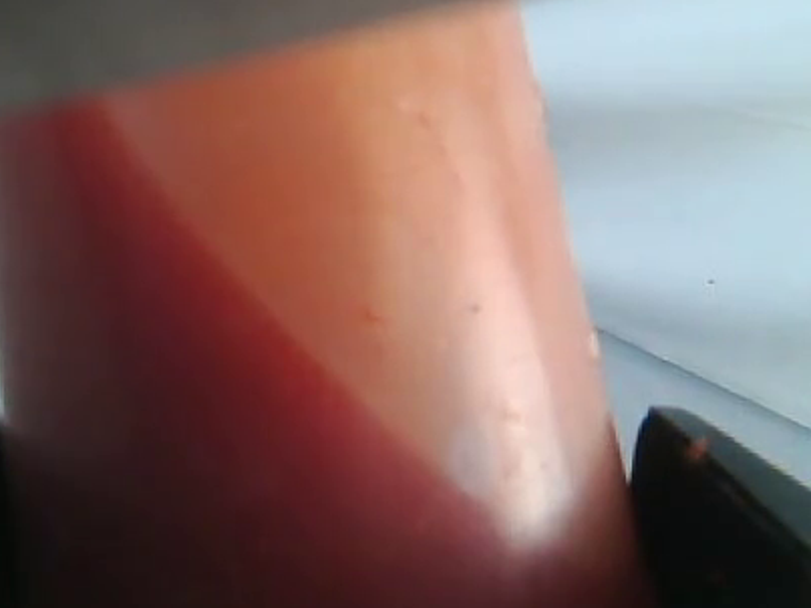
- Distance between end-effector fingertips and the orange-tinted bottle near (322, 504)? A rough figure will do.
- 3 cm.
